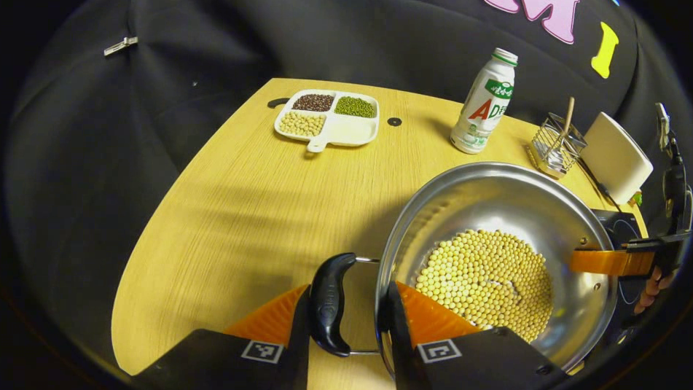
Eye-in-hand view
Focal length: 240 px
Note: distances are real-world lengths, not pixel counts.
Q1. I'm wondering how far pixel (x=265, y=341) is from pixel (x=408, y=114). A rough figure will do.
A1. 443 millimetres.

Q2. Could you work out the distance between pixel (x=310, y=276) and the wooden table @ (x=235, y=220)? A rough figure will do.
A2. 104 millimetres.

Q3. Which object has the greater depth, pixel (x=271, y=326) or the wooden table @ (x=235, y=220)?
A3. The wooden table @ (x=235, y=220).

